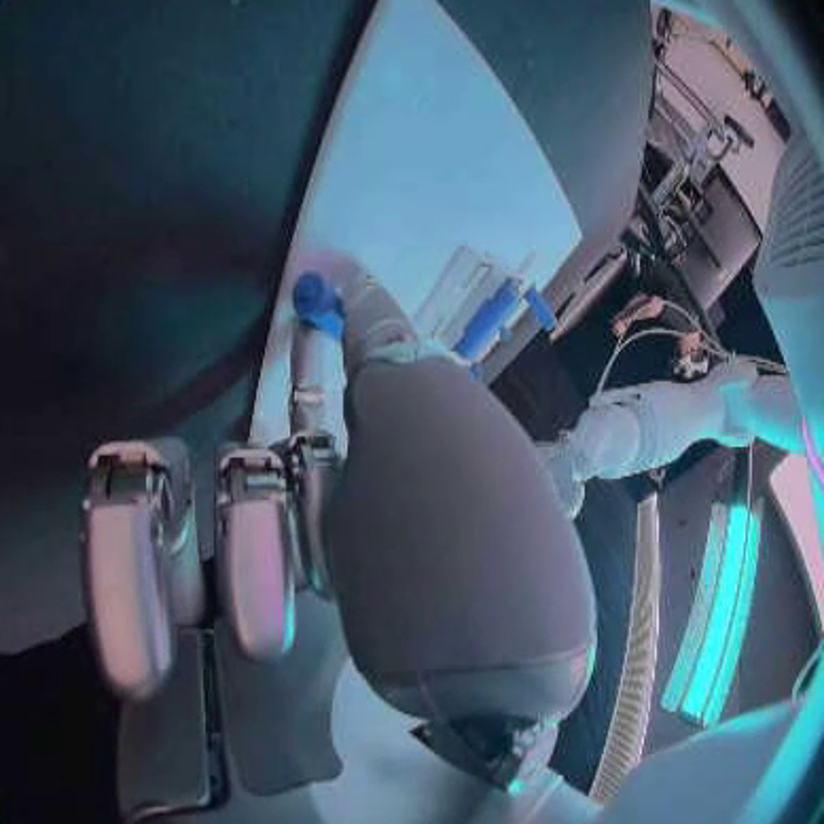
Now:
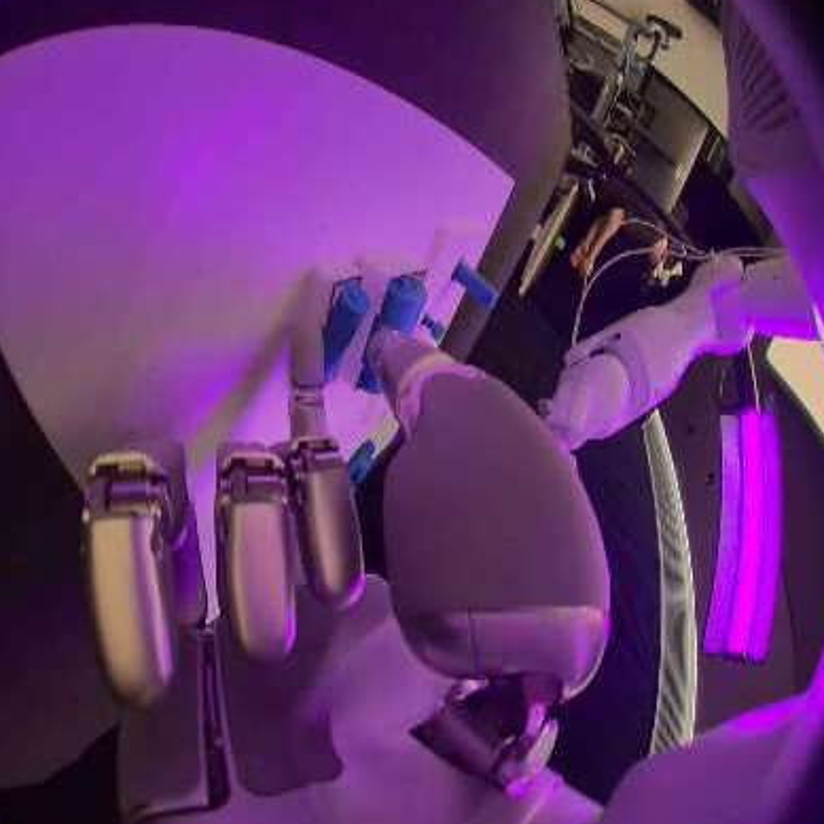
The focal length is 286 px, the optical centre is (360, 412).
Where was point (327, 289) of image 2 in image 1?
[475, 261]
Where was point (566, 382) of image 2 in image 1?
[587, 420]
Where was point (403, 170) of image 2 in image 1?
[530, 201]
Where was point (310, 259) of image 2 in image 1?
[468, 235]
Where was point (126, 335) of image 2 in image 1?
[374, 217]
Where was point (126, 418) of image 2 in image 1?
[334, 279]
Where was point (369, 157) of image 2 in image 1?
[520, 185]
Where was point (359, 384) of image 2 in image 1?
[456, 345]
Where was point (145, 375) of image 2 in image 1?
[364, 255]
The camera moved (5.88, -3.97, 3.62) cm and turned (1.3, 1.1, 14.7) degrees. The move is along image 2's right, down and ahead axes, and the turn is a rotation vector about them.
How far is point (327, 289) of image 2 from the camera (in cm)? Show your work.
In image 1: (475, 261)
Lens distortion: too large to triangulate
Estimated depth ≈ 11.8 cm
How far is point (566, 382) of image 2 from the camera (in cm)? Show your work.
In image 1: (587, 420)
Lens distortion: too large to triangulate
Estimated depth ≈ 32.7 cm
